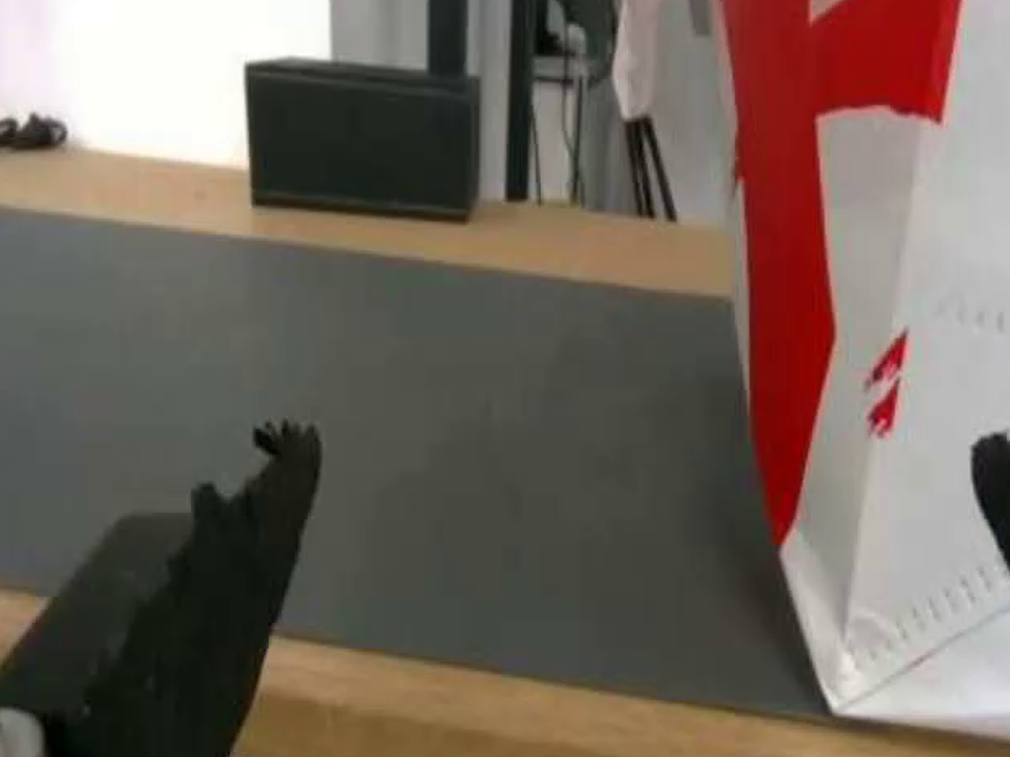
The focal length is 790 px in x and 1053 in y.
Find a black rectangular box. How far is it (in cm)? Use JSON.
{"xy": [350, 136], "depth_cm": 72.4}
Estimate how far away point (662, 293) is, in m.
0.658
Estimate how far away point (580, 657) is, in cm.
27.7
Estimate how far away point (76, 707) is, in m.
0.075
